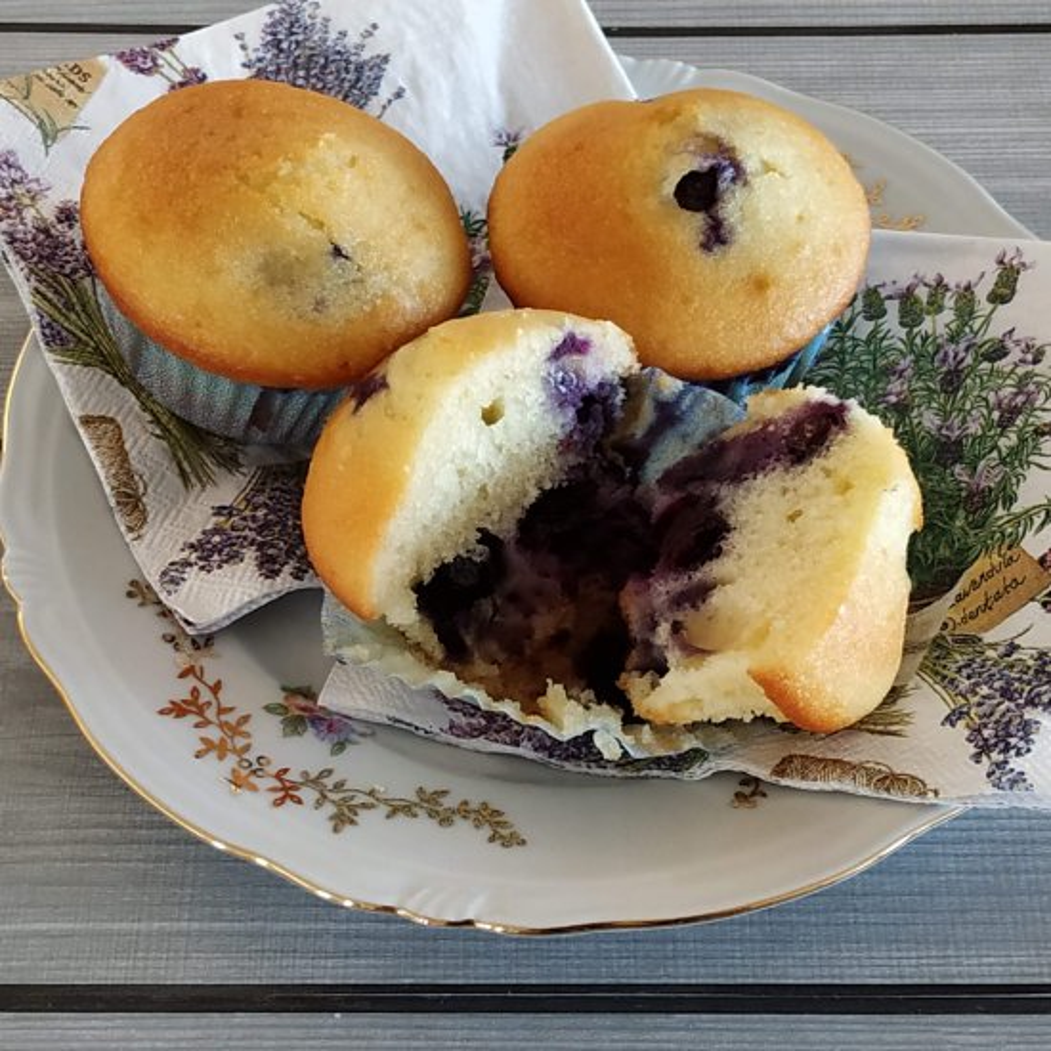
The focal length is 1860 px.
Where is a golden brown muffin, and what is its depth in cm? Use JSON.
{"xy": [272, 234], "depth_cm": 32.1}
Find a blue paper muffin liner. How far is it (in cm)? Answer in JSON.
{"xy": [222, 394], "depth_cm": 33.1}
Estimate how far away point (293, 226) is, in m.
0.322
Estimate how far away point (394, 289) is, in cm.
32.6
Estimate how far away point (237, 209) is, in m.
0.319
